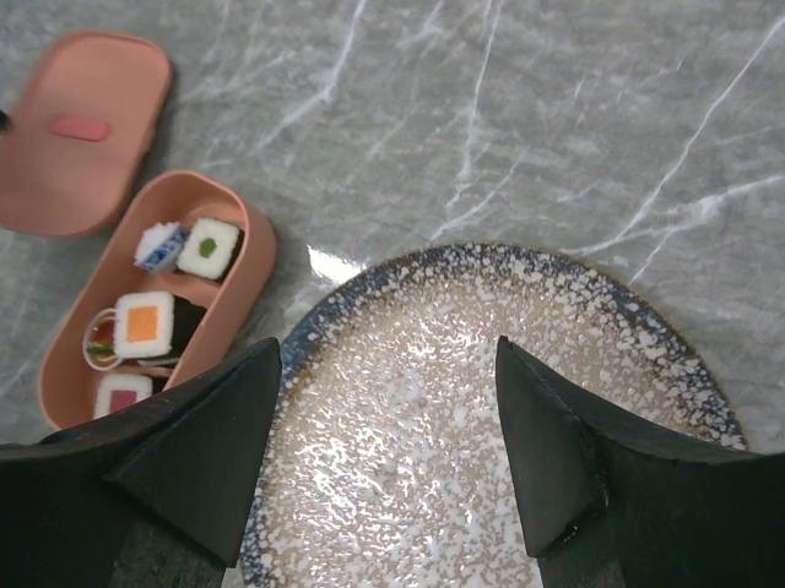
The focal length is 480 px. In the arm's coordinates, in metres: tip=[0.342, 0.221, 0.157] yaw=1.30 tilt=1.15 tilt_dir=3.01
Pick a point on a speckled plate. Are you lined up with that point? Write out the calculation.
Speckled plate: pixel (385, 489)
Where the gripper would land, going straight down: (464, 381)
Offset right in the picture ≈ -0.047 m
Offset up in the picture ≈ -0.060 m
Picture right, in the arm's axes = (cos(yaw), sin(yaw)) = (cos(1.30), sin(1.30)) = (0.267, 0.964)
Picture up, in the arm's axes = (-sin(yaw), cos(yaw)) = (-0.964, 0.267)
Move = offset right × picture right + offset up × picture up = -0.047 × (0.267, 0.964) + (-0.060) × (-0.964, 0.267) = (0.045, -0.061) m
Target = tip + move = (0.342, 0.221) + (0.045, -0.061) = (0.387, 0.160) m
Distance to move = √(0.045² + (-0.061)²) = 0.076 m
Lined up (within 0.02 m)? 0.076 ≥ 0.02, so no
